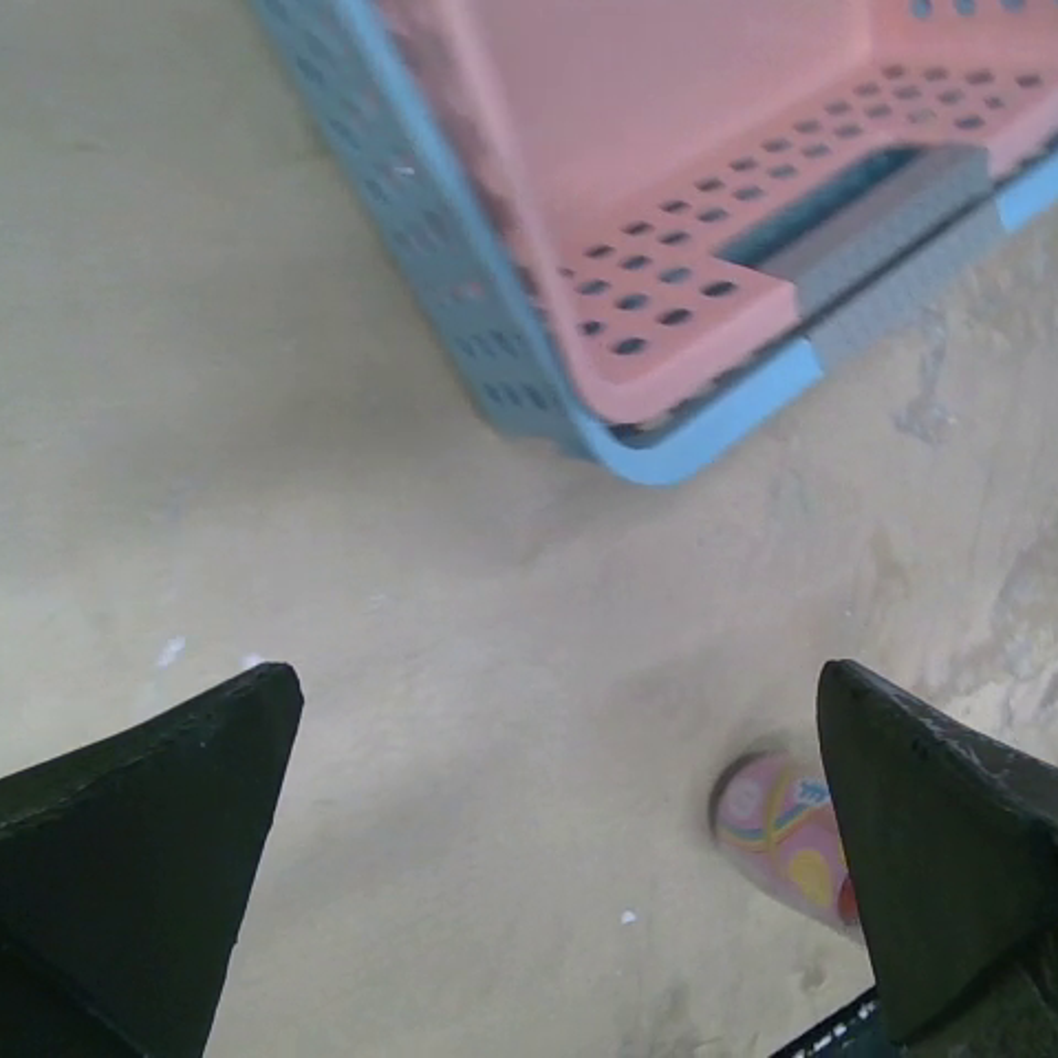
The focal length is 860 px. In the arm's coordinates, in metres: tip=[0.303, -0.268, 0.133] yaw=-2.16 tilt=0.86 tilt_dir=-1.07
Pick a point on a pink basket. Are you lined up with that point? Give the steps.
Pink basket: at (631, 133)
Going straight down, the gripper lands at: (378, 587)
Gap right in the picture ≈ 0.082 m
Gap up in the picture ≈ 0.142 m
Picture right, in the arm's axes = (cos(yaw), sin(yaw)) = (cos(-2.16), sin(-2.16)) = (-0.556, -0.831)
Picture up, in the arm's axes = (-sin(yaw), cos(yaw)) = (0.831, -0.556)
Move = gap right · picture right + gap up · picture up = 0.082 · (-0.556, -0.831) + 0.142 · (0.831, -0.556) = (0.072, -0.147) m
Goal = tip + move = (0.303, -0.268) + (0.072, -0.147) = (0.375, -0.415) m
Distance to move = √(0.072² + (-0.147)²) = 0.164 m
Lined up (within 0.02 m)? 0.164 ≥ 0.02, so no
